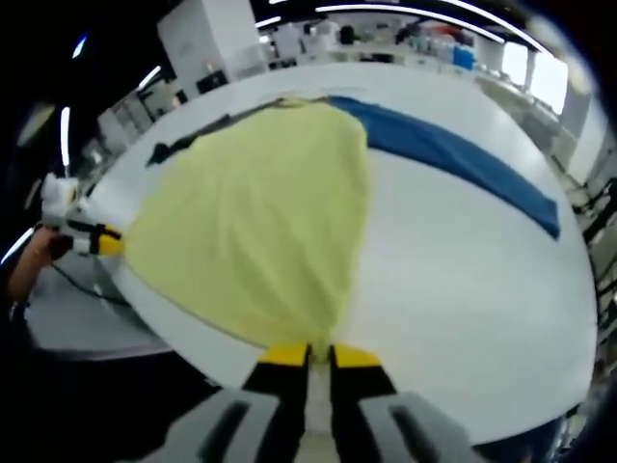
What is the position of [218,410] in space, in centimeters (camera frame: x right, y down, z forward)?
(-3.3, 5.5, 4.6)

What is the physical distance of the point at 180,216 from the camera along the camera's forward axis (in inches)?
8.09

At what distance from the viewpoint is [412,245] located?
0.445ft

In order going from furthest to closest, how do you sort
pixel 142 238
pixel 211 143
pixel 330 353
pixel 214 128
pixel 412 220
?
pixel 214 128, pixel 211 143, pixel 142 238, pixel 412 220, pixel 330 353

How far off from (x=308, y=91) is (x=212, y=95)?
0.734m

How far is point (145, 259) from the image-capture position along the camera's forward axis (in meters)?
0.189

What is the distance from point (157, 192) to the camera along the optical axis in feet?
0.846

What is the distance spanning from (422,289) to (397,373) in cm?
5.7

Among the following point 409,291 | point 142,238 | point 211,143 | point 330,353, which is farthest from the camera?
point 211,143

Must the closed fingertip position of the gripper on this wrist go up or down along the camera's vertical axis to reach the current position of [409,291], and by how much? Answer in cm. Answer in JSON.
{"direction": "up", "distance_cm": 2.7}

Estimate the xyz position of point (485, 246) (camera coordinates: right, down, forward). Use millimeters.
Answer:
(137, -1, 121)

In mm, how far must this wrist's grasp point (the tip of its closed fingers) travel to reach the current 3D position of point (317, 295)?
27

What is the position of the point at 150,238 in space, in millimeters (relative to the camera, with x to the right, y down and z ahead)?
(-218, -13, 203)

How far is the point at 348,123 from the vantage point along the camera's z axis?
0.229m

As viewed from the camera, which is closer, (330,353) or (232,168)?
(330,353)

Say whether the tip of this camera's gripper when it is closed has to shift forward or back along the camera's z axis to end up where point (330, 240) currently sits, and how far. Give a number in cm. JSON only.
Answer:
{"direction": "forward", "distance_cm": 2.3}

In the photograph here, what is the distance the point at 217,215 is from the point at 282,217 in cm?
7.5

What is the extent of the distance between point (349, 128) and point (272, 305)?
0.727 feet

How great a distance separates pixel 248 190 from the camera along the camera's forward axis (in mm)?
196

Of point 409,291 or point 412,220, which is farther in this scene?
point 412,220

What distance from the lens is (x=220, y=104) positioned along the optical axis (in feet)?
1.658

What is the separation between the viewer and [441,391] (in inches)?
3.35

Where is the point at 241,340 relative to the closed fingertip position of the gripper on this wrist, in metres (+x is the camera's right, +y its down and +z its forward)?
(-0.064, 0.011, 0.001)

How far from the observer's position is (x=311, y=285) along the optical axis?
0.133m

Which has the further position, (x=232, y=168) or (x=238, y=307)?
(x=232, y=168)

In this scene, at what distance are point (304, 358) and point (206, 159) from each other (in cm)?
29.9

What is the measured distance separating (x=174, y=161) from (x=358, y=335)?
0.426 m
